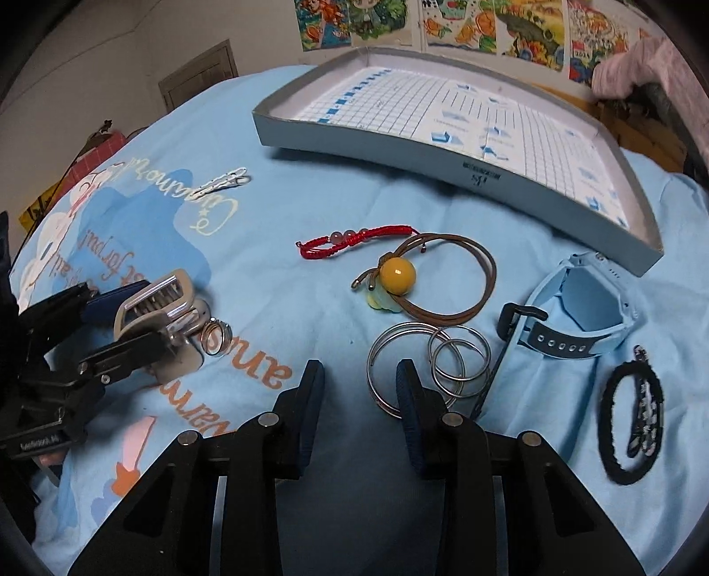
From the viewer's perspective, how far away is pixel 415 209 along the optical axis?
17.2cm

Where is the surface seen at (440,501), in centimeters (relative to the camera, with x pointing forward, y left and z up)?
(8.3, -3.4, -8.1)

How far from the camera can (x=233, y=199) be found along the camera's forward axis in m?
0.194

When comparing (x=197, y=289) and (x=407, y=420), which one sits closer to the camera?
(x=407, y=420)

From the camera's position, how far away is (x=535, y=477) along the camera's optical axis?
0.162 feet

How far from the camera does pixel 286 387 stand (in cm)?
11.0

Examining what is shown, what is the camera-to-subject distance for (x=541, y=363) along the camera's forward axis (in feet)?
0.329

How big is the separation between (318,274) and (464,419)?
0.342 ft

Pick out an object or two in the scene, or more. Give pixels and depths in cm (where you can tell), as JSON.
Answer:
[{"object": "yellow bead", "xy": [399, 275], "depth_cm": 12.6}, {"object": "small ring", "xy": [216, 337]}, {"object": "red string bracelet", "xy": [354, 236]}, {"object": "shallow grey tray", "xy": [443, 160], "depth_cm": 14.5}, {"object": "light blue watch", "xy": [584, 310], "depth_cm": 10.6}, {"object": "black hair tie", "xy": [633, 420]}]

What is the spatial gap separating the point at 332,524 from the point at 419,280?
12.2 centimetres

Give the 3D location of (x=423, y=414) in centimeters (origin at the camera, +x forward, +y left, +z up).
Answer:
(8.2, -2.2, -3.8)

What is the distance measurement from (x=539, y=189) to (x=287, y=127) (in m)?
0.179

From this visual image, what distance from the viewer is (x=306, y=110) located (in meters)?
0.224

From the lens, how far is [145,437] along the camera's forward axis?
3.23 inches

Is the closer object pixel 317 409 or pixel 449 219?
pixel 317 409

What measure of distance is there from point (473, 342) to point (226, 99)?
0.365 m

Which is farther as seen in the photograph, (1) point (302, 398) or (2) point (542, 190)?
(2) point (542, 190)

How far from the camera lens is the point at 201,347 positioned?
12.4 cm
